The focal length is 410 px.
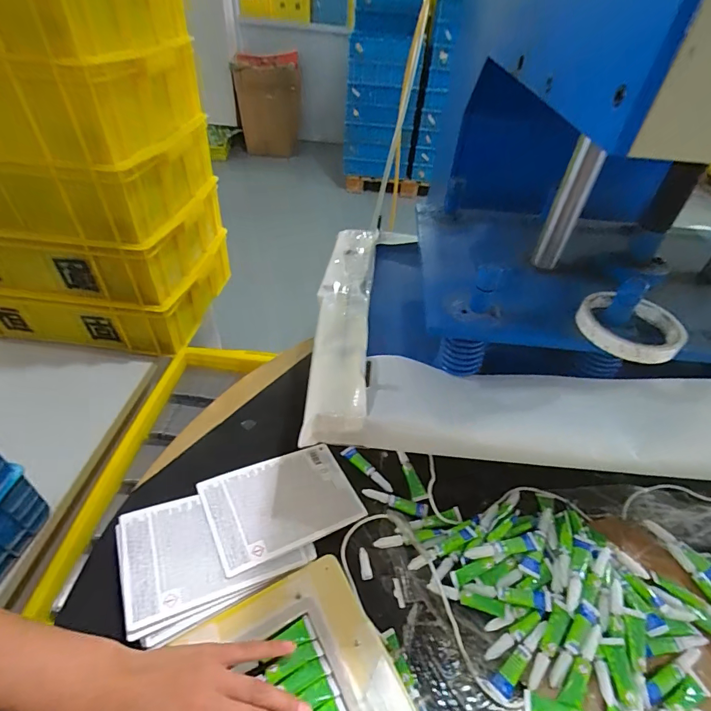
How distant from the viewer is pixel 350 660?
35.3 cm

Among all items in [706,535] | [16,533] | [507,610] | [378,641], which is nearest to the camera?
[378,641]

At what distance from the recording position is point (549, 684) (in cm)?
37.2

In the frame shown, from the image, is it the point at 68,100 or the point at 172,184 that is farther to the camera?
the point at 172,184

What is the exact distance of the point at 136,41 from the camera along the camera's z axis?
68.2 cm

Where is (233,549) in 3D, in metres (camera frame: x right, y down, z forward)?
(-0.126, 0.200, 0.419)

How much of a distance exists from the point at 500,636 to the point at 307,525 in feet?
0.725

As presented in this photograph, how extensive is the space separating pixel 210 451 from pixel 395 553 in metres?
0.268

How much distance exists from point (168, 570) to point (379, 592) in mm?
214

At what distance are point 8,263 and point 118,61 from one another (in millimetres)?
455

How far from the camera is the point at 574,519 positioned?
468 millimetres

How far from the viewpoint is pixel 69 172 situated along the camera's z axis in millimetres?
646

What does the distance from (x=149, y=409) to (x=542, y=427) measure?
0.774 meters

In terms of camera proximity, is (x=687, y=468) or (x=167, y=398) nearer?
(x=687, y=468)

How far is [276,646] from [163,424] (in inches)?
23.18

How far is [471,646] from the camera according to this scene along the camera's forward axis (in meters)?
0.395

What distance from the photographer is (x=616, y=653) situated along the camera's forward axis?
0.377 m

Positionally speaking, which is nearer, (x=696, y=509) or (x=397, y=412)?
(x=397, y=412)

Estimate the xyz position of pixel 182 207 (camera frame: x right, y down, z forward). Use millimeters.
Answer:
(-377, -322, 885)

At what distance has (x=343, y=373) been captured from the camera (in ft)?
1.406

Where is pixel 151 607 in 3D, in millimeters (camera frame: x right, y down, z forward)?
(-185, 229, 368)

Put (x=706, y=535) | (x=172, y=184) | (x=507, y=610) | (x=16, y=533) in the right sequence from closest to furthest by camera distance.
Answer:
1. (x=507, y=610)
2. (x=706, y=535)
3. (x=16, y=533)
4. (x=172, y=184)

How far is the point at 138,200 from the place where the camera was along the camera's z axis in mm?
738
